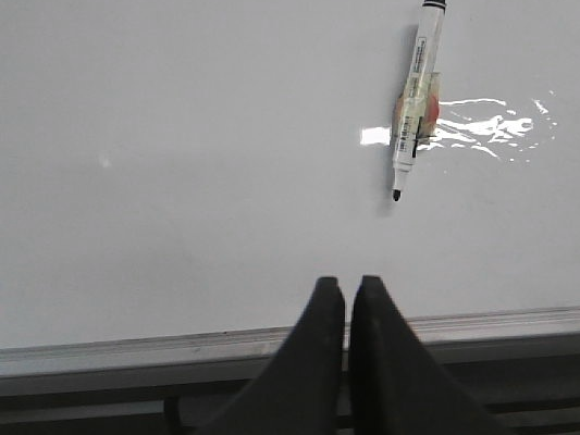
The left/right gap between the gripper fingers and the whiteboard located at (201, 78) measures 9.7 cm to the left.
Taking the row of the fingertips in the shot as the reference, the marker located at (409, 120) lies above it.
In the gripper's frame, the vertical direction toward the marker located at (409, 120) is down.
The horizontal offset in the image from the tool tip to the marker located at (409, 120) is 4.4 cm to the right.
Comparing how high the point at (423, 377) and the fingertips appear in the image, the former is lower.
